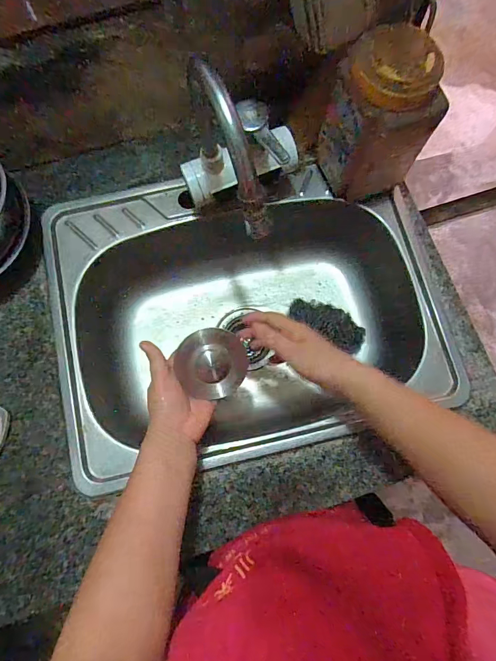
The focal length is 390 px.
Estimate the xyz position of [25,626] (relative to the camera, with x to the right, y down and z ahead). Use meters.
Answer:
(-0.271, 0.360, 0.477)

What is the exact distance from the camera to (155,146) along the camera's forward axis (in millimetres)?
605

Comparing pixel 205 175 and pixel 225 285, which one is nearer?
pixel 205 175

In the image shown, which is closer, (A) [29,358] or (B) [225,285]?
(A) [29,358]

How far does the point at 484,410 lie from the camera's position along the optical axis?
1.733ft

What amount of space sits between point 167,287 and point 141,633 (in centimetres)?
50.4

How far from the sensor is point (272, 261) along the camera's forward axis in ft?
2.398

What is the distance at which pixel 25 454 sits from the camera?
51.8 cm

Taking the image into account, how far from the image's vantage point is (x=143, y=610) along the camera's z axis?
1.072 ft

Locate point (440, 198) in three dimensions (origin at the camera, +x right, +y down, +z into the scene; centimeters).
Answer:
(76.9, -52.8, 156.7)

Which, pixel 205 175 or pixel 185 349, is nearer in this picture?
pixel 185 349

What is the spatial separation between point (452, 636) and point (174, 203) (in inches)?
22.65

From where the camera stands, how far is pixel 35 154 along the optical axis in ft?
1.892

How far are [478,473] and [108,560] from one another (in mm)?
332

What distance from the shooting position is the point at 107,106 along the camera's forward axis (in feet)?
1.866

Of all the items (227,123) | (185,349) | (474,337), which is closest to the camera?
(227,123)

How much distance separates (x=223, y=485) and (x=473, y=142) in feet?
6.308

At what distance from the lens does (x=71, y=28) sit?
50.5cm

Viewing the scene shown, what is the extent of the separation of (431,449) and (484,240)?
1515mm

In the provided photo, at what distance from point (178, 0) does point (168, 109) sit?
0.126 metres

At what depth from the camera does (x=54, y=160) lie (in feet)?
1.935

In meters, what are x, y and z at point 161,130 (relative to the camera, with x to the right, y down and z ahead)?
(-0.131, -0.303, 0.593)

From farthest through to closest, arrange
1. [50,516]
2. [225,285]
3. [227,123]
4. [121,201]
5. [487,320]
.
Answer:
[487,320] > [225,285] > [121,201] > [50,516] > [227,123]
